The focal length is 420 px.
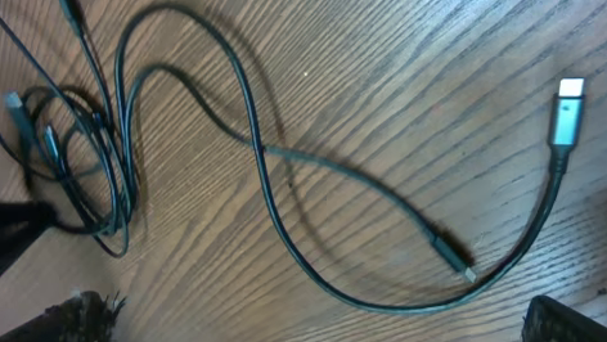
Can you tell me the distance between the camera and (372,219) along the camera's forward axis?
0.24m

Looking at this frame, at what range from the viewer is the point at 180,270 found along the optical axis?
1.210 ft

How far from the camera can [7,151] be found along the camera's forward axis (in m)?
0.45

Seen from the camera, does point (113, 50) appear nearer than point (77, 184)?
Yes

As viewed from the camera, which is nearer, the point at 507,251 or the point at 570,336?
the point at 570,336

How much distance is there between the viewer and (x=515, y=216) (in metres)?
0.20

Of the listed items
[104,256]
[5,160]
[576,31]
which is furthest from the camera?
[5,160]

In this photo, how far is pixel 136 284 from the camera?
41.9 cm

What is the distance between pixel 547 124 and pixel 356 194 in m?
0.11

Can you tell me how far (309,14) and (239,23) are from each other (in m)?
0.05

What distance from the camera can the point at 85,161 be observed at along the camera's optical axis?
1.239 feet

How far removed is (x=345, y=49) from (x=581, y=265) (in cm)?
15.5

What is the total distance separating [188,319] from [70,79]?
23.3cm

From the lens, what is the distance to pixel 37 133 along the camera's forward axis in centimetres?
40.2

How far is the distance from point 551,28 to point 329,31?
101mm

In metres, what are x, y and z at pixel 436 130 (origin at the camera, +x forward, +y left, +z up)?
(0.203, -0.066, 0.020)

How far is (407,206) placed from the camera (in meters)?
0.23

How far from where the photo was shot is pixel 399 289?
0.25m

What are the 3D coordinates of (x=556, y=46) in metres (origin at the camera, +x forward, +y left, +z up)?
(0.163, -0.103, 0.051)

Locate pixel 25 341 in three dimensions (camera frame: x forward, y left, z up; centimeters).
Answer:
(7.2, 4.7, -2.9)

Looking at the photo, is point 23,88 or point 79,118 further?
point 23,88

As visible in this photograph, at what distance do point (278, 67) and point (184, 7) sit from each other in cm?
7.4

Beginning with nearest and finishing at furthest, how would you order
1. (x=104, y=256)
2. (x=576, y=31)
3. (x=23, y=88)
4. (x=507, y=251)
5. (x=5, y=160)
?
(x=576, y=31) < (x=507, y=251) < (x=23, y=88) < (x=104, y=256) < (x=5, y=160)
